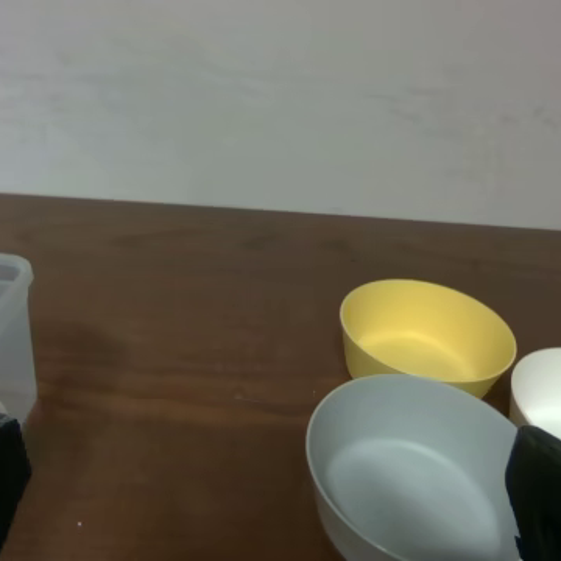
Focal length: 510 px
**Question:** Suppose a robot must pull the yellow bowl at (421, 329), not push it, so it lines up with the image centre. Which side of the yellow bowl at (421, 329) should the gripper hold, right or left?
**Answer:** Left.

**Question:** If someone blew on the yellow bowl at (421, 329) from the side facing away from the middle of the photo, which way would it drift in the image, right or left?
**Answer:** Left.

